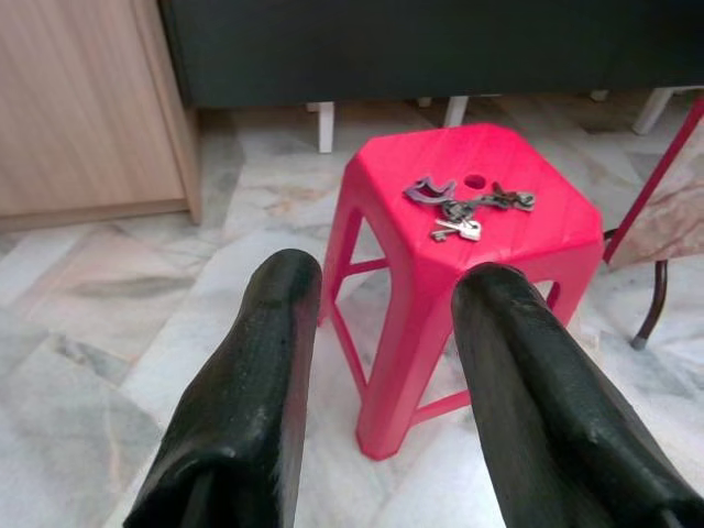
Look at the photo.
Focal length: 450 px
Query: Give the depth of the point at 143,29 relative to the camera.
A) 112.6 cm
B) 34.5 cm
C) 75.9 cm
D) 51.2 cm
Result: C
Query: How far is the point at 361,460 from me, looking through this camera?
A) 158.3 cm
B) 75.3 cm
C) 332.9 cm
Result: B
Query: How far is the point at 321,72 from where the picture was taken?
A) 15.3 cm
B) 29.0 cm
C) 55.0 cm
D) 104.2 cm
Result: D
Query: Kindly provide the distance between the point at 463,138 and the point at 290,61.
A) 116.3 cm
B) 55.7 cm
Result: B
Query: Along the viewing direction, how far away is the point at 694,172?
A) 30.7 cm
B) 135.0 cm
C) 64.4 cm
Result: C
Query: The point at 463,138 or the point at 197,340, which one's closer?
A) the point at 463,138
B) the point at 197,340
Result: A
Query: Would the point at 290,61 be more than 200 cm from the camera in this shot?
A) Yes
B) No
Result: B
